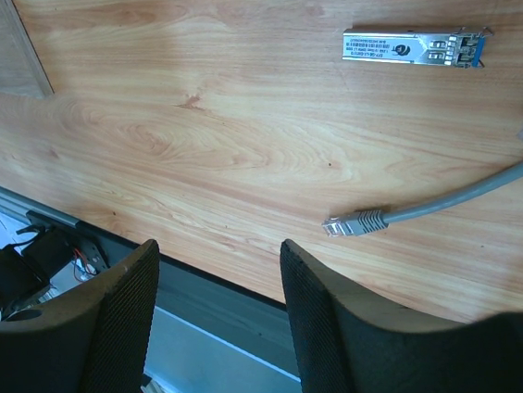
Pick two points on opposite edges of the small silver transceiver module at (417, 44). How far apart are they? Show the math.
Physical span ≈ 1.3 cm
Endpoints: (417, 31), (417, 63)
Apparent span = 63 - 31 = 32 px
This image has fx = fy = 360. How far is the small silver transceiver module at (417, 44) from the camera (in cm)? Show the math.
Distance from the camera = focal length × physical span / apparent span = 360 × 1.3 / 32 = 14.6 cm
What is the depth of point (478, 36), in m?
0.14
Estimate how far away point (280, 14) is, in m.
0.19
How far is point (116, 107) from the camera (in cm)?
31.7
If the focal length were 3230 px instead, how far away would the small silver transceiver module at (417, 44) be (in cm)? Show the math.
Distance from the camera = focal length × physical span / apparent span = 3230 × 1.3 / 32 = 131.2 cm
